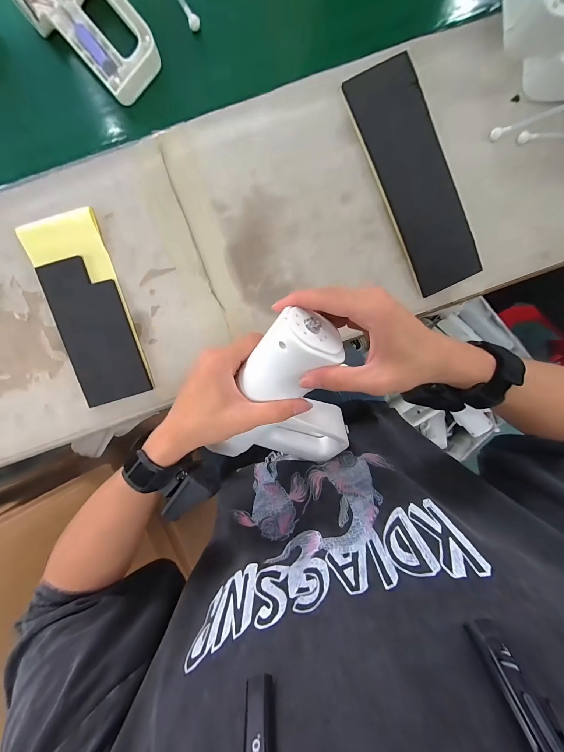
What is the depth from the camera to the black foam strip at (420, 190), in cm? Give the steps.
Edges: (374, 65), (457, 283)
Actual span across the view: about 31.7 cm
Span in the image = sqrt((457 - 374)^2 + (283 - 65)^2) = 233 px
Focal length: about 280 px
Distance = focal length * actual span / span in the image = 280 * 31.7 / 233 = 38.1 cm
